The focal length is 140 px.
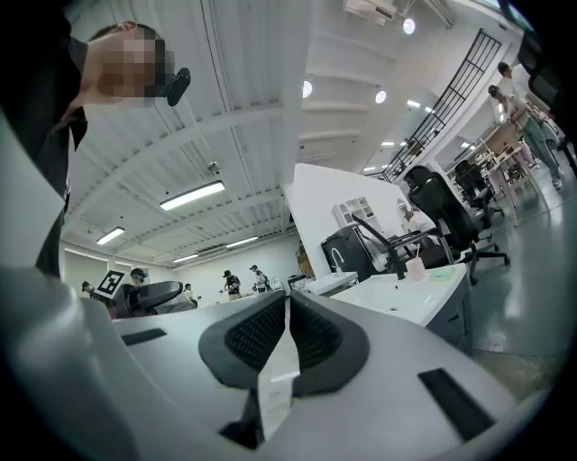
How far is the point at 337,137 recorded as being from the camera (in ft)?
19.055

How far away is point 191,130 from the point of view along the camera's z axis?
3.758ft

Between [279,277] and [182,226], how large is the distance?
3.648 meters

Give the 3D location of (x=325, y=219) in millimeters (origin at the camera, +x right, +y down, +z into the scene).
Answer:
(843, -173, 3141)

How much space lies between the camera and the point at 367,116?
5.084 metres

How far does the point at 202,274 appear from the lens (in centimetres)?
476.2

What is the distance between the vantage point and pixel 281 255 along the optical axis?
5.253 metres

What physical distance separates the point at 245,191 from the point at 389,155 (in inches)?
322.94

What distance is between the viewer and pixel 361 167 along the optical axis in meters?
6.846

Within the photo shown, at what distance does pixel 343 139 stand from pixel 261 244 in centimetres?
647.3

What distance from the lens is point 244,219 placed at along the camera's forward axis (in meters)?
3.859

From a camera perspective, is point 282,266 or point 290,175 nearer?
point 290,175

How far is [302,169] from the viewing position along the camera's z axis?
369.4 cm

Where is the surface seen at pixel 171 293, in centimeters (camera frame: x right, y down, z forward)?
(-18.6, 10.6, 16.4)

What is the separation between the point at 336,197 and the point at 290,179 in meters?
1.473

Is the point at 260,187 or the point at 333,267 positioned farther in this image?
the point at 260,187

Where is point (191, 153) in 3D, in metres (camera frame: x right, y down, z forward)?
(-1.329, -0.999, 1.500)

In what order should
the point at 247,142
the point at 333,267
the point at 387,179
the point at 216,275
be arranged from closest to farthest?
the point at 247,142, the point at 333,267, the point at 216,275, the point at 387,179

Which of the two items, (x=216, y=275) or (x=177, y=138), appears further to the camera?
(x=216, y=275)

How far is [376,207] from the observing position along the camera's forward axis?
3.353 m

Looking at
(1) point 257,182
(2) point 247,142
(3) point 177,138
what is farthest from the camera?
(1) point 257,182

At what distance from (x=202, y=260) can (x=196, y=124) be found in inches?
207.39

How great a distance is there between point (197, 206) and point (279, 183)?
185.4 centimetres
